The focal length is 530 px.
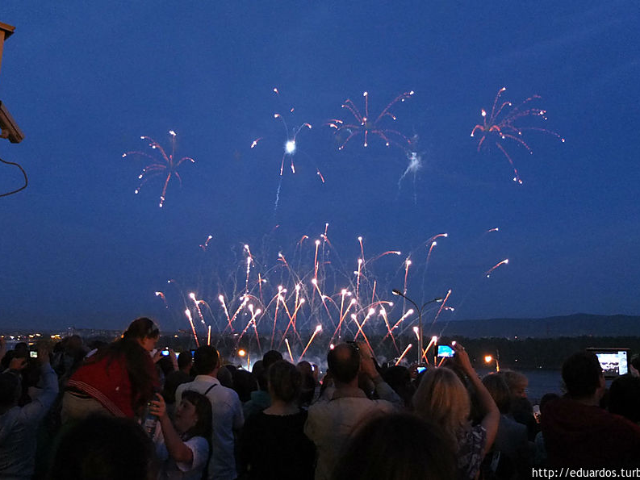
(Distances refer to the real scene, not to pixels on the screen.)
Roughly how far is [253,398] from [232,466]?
4.04 feet

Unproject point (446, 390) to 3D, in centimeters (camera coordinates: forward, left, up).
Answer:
(358, -85, -101)

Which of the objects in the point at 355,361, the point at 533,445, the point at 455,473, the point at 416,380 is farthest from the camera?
the point at 416,380

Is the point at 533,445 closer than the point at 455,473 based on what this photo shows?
No

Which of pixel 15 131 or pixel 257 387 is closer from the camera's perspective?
pixel 15 131

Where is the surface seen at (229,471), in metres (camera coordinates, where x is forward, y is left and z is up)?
(5.01, 0.85, -2.18)

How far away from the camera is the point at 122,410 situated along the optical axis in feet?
11.0

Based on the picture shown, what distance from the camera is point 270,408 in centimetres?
433

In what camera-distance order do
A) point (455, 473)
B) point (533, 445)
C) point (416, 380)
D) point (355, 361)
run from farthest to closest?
point (416, 380) > point (533, 445) > point (355, 361) > point (455, 473)

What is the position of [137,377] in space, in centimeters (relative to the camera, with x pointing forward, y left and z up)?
(341, 117, -88)

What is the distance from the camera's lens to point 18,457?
16.4ft

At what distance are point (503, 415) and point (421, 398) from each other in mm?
1690

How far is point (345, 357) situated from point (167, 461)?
1.54 metres

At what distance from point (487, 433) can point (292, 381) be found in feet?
5.05

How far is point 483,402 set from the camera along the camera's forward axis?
3.93 m

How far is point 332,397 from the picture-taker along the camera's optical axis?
167 inches

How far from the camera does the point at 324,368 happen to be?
224 feet

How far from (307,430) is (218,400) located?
1.43 metres

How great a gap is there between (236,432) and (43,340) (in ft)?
10.9

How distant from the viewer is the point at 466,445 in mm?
3474

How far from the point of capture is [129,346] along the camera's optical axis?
3.51 m

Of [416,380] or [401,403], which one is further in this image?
[416,380]

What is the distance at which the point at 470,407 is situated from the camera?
13.4ft
